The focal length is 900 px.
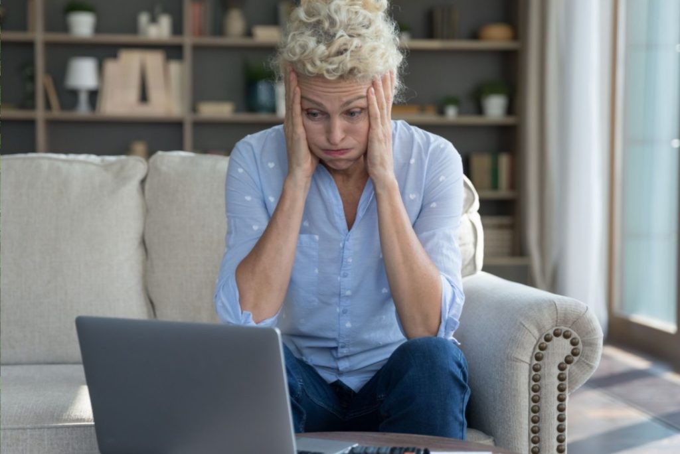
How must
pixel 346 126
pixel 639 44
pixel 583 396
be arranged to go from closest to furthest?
1. pixel 346 126
2. pixel 583 396
3. pixel 639 44

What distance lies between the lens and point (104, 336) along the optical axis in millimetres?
1146

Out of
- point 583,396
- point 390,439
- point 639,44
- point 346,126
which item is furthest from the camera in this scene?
point 639,44

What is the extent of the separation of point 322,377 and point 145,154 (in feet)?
11.7

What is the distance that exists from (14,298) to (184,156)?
1.81 feet

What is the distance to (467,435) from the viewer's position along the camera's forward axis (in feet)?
5.58

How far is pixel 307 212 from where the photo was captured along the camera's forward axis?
1828mm

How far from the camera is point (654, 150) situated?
4.43 m

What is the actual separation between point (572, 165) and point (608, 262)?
615 mm

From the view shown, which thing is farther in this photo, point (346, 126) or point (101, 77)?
point (101, 77)

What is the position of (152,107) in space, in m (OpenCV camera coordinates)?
(-1.05, -0.67, 5.07)

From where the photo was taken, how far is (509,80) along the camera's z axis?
5379mm

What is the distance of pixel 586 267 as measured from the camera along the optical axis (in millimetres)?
4676

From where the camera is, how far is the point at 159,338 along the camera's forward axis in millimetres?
1108

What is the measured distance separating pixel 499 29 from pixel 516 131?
1.95 ft

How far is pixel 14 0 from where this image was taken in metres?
5.18

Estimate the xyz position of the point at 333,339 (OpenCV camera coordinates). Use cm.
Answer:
(-1, 22, 177)

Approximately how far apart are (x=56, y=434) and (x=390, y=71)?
0.95 m

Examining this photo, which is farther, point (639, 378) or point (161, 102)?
point (161, 102)

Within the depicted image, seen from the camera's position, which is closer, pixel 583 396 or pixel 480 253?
pixel 480 253

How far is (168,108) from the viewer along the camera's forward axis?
5098mm

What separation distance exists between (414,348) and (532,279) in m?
3.65

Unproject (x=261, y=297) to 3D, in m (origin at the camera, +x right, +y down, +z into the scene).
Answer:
(-0.15, 0.13, 1.69)
